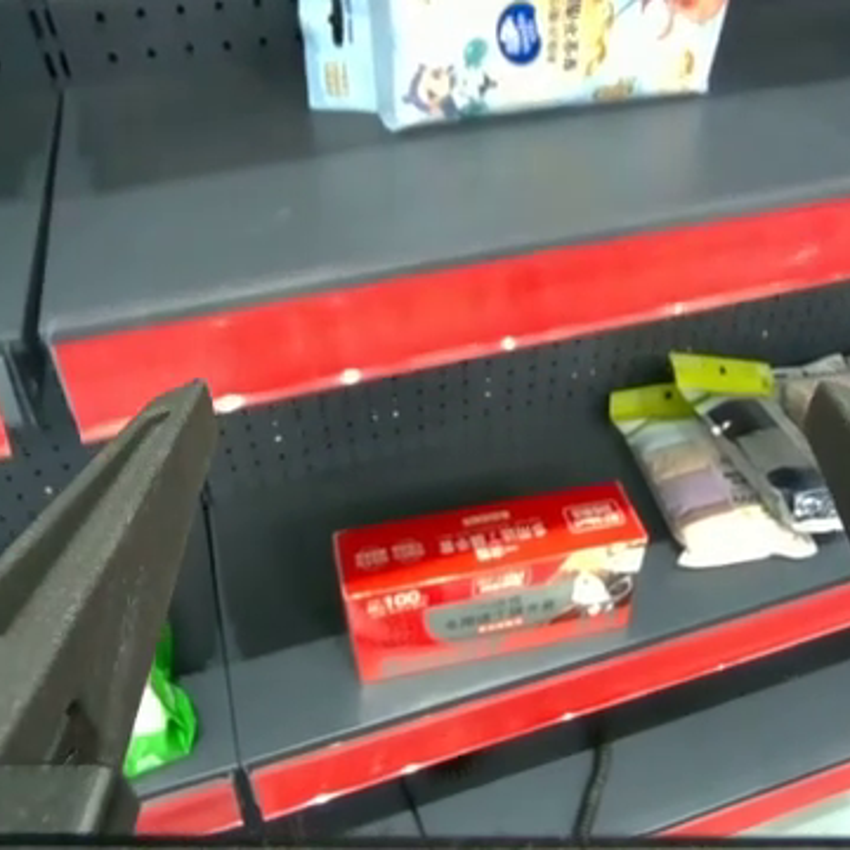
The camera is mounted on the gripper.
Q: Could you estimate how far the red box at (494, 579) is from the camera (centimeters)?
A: About 58.5 cm.
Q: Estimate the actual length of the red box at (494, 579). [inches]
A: 9.3 in, roughly.
